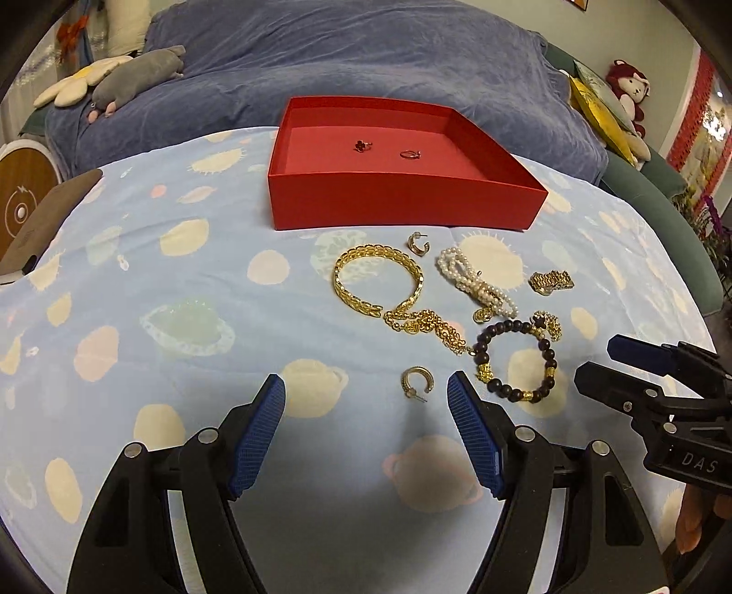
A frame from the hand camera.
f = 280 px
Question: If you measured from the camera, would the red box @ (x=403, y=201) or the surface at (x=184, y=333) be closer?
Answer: The surface at (x=184, y=333)

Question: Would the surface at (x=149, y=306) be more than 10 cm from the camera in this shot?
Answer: Yes

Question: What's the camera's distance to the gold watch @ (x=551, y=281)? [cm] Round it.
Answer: 21 cm

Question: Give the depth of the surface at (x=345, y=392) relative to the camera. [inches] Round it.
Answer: 6 in

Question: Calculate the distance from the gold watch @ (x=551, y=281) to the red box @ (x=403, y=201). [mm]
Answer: 144 mm

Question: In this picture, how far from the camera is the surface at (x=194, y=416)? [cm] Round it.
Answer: 12 cm

